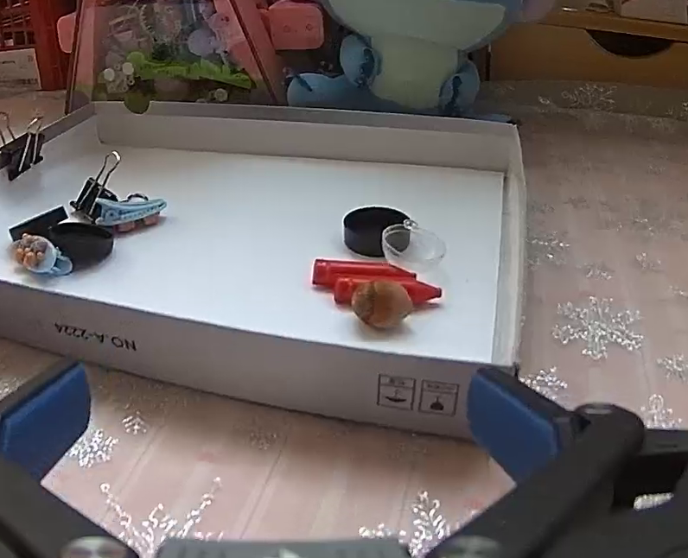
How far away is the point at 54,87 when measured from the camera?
0.556 meters

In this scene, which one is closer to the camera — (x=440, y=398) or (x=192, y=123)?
(x=440, y=398)

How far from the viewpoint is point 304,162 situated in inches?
16.07

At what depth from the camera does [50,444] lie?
108 mm

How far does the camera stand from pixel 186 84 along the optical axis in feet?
1.481

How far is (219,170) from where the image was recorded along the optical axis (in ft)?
1.316

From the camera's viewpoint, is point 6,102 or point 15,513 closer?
point 15,513

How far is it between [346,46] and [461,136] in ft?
0.361

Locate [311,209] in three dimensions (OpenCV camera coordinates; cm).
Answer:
(-1.8, -3.9, 35.6)

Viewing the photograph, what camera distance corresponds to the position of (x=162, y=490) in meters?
0.197

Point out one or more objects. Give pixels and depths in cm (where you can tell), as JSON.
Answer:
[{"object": "clear dome", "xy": [414, 242]}, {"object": "black cap", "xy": [372, 229], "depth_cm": 31.7}, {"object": "brown nut", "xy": [381, 305], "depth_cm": 26.0}]

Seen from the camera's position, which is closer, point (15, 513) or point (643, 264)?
point (15, 513)

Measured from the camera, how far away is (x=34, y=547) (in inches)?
2.24

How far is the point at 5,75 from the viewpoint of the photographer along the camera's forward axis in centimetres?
56.4

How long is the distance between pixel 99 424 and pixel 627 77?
459 millimetres

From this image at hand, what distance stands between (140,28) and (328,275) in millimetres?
286

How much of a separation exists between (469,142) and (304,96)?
0.114 m

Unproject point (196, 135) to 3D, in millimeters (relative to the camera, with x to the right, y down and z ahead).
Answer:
(-101, -99, 429)
